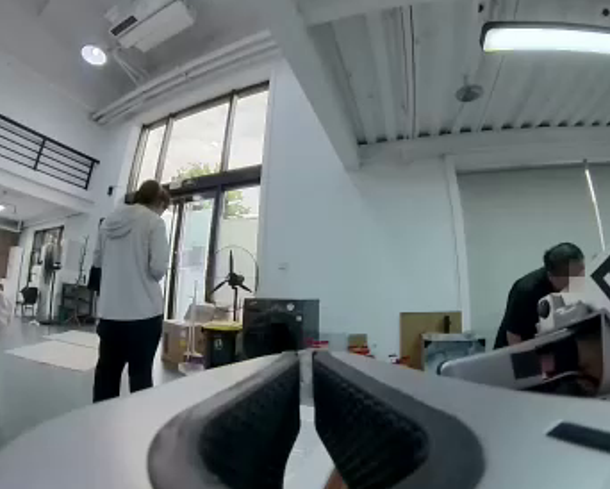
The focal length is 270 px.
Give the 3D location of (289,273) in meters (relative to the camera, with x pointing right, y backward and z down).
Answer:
(-0.171, -3.034, 0.335)

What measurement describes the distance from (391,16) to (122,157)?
5311 mm

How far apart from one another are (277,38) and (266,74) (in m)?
3.027

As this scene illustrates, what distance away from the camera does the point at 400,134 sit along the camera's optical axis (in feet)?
8.705

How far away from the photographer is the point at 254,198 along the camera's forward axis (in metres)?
3.655

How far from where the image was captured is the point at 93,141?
472.1cm

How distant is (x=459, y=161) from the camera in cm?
261.0

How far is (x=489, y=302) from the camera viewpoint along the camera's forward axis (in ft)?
7.841

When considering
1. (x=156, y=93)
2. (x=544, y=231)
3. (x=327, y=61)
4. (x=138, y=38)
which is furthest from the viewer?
(x=156, y=93)

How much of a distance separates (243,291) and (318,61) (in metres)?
2.578

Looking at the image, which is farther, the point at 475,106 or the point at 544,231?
the point at 544,231

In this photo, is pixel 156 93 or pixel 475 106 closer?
pixel 475 106

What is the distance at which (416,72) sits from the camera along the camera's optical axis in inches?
68.31

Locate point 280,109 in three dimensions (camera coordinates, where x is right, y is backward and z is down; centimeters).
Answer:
(-33.3, -347.3, -188.3)

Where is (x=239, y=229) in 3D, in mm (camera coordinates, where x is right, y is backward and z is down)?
(-903, -3657, -206)

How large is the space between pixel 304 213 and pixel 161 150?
3.389 metres

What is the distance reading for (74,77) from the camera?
3.900m

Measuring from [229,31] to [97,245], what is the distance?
4460 millimetres

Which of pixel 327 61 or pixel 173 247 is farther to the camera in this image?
pixel 173 247

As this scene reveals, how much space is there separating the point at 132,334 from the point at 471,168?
326.5 centimetres

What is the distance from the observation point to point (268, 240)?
319.6 cm

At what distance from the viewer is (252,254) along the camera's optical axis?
3365 mm

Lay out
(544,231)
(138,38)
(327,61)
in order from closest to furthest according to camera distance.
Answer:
(327,61), (544,231), (138,38)
